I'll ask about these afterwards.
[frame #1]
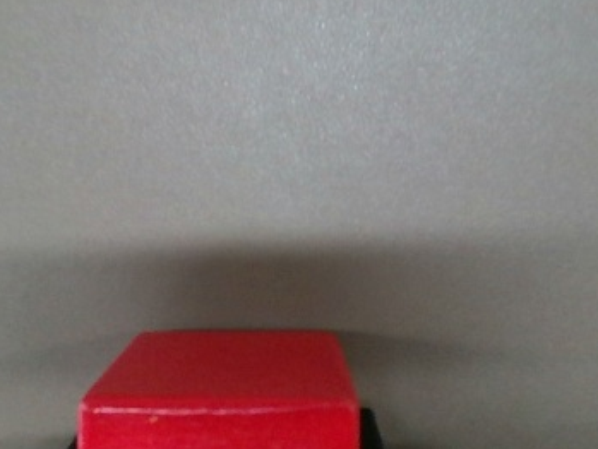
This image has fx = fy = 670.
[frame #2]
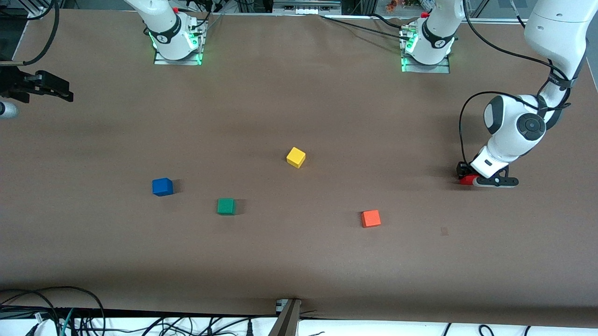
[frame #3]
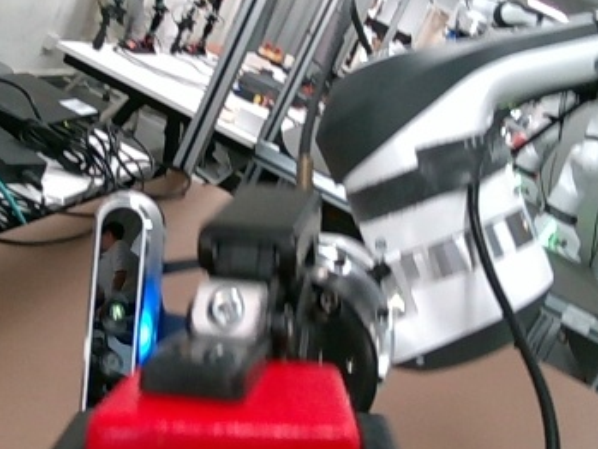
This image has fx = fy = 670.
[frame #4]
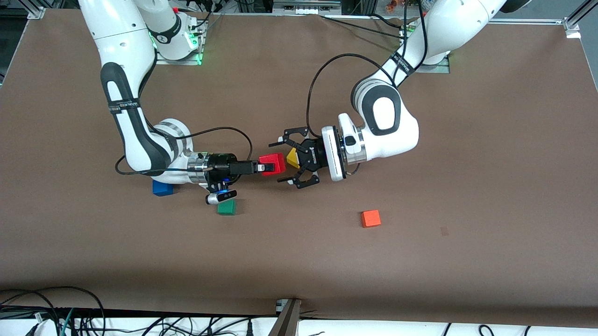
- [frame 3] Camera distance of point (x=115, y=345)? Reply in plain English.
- It's about 19.5 cm away.
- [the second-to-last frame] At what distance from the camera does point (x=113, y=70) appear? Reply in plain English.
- 213.7 cm from the camera.
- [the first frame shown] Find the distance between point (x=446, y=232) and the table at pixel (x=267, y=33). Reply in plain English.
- It comes to 6.5 cm.
